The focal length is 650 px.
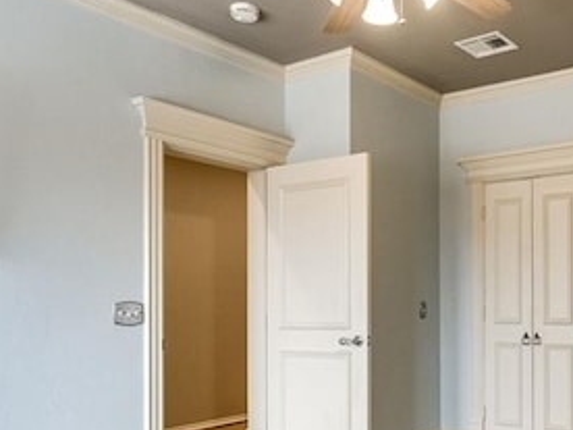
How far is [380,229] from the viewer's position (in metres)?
4.45

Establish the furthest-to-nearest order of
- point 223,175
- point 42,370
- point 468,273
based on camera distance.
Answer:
point 223,175 > point 468,273 > point 42,370

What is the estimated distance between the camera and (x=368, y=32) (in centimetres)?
403

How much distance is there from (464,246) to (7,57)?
3.07m

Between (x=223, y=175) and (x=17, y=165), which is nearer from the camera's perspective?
(x=17, y=165)

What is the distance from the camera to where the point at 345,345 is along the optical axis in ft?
12.8

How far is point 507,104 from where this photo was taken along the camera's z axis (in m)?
4.72

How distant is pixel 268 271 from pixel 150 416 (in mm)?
1248

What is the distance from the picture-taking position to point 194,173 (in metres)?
6.00

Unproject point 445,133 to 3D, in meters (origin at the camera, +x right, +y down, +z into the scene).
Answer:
(1.26, -0.64, 5.07)

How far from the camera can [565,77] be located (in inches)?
172

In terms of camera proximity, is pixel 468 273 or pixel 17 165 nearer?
pixel 17 165

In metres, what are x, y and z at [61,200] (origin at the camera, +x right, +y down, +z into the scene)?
(-1.07, -0.05, 3.55)

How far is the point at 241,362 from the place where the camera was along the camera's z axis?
6.14 m

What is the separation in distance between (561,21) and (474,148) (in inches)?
54.6

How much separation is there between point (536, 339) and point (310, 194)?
6.19 ft

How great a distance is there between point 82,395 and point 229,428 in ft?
8.81

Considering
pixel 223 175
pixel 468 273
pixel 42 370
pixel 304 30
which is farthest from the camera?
pixel 223 175

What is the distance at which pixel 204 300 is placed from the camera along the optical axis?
600cm

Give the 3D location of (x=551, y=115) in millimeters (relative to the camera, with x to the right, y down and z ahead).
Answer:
(1880, -720, 4456)

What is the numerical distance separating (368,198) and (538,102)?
161 cm

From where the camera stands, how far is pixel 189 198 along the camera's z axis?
19.6 feet
